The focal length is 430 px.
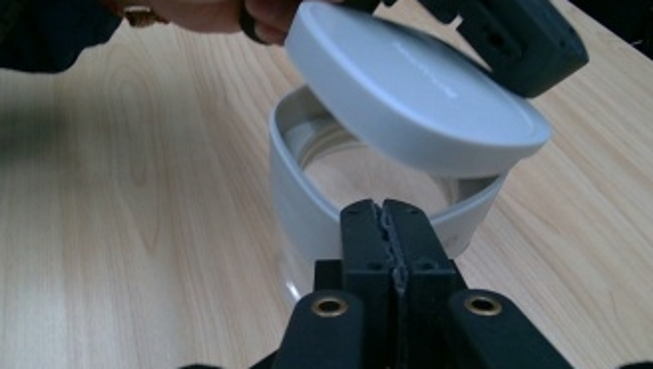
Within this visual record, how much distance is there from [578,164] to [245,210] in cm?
23.8

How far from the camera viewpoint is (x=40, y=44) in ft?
0.69

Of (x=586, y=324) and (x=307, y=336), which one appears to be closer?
(x=307, y=336)

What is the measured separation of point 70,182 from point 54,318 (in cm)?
8.6

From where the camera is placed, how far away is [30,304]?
0.679 feet

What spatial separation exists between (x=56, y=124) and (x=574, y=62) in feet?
0.97

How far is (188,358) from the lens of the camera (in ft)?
0.64

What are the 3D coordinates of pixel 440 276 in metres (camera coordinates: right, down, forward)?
(0.020, 0.016, 0.075)

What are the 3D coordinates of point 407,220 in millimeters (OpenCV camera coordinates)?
(18, 8, 95)

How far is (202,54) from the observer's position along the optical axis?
35.3 centimetres

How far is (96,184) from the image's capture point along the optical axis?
0.26 meters

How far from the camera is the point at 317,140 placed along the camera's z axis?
0.18 m

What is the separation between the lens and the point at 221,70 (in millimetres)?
341

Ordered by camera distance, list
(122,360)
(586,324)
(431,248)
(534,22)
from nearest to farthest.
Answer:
(431,248) → (534,22) → (122,360) → (586,324)

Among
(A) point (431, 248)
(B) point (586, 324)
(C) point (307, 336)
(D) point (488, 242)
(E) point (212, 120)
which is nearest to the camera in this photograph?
(C) point (307, 336)

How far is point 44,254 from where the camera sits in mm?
225

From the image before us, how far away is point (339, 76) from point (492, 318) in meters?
0.08

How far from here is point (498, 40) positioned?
0.516 feet

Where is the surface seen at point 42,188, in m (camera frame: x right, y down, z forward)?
(-0.162, 0.002, 0.252)

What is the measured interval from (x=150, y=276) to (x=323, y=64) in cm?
15.2

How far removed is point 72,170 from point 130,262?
79mm

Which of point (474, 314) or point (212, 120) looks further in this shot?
point (212, 120)

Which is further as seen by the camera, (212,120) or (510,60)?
(212,120)
